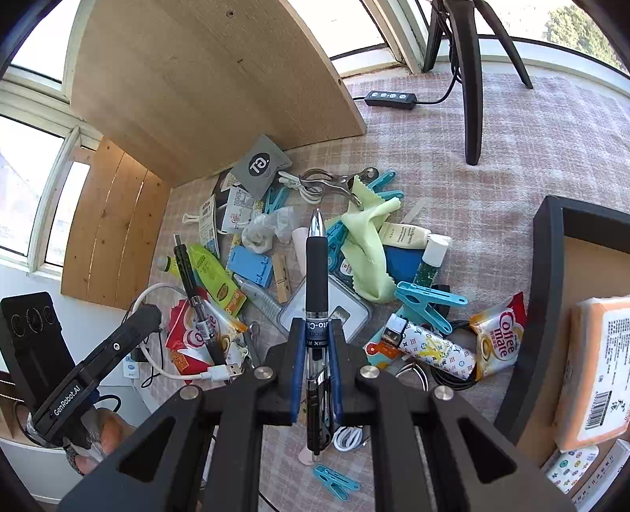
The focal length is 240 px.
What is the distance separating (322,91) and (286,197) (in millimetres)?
142

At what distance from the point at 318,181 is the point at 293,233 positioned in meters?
0.062

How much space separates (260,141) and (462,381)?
14.48 inches

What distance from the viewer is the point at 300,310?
0.726ft

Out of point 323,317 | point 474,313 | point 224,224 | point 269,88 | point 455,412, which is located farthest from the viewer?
point 224,224

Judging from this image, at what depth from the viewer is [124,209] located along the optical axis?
0.498 meters

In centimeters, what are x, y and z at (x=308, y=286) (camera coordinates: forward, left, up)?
(12.1, 0.3, -1.5)

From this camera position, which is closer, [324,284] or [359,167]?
[324,284]

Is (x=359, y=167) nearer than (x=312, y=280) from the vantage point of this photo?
No

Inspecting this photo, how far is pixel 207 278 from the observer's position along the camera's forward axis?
13.28 inches

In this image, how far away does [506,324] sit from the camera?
0.141m

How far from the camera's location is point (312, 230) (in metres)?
0.129

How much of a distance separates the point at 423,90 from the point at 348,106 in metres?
0.108

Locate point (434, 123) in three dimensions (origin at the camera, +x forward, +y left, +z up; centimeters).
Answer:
(21.9, -13.2, 14.8)

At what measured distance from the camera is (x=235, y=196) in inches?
11.80

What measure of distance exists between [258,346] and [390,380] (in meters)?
0.240

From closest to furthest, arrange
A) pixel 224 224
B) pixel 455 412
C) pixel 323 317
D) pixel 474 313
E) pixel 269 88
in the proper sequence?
1. pixel 455 412
2. pixel 323 317
3. pixel 474 313
4. pixel 269 88
5. pixel 224 224

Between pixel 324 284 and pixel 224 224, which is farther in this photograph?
pixel 224 224

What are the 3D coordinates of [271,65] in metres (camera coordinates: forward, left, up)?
(0.202, 0.047, 0.205)

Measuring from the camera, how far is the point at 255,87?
23.5cm

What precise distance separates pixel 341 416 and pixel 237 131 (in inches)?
14.52

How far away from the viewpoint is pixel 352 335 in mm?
199

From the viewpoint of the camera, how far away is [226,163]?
15.96 inches
